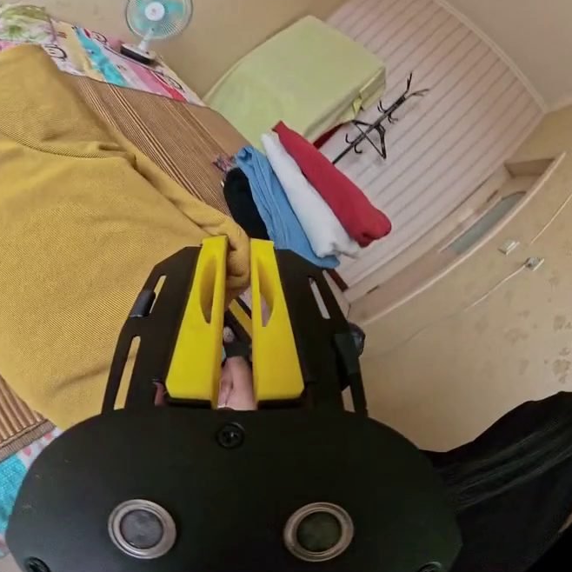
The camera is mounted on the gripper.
(1) Please tell me whether pixel (201, 79) or pixel (195, 343) is farther from the camera.
Solution: Pixel (201, 79) is deeper.
(2) Given pixel (142, 72) and pixel (449, 134), return the one closer to the camera.
Solution: I'd say pixel (142, 72).
(3) I'd like the distance from the camera to pixel (396, 236).
Solution: The camera is 2.077 meters from pixel (396, 236).
(4) At what distance from the camera does pixel (317, 334) appear?
Solution: I'd say 0.083 meters.
(5) Estimate depth: pixel (296, 245).
Solution: Around 0.463 meters.
(6) So how far is pixel (201, 79) from pixel (195, 343)?
Solution: It comes to 2.071 meters.
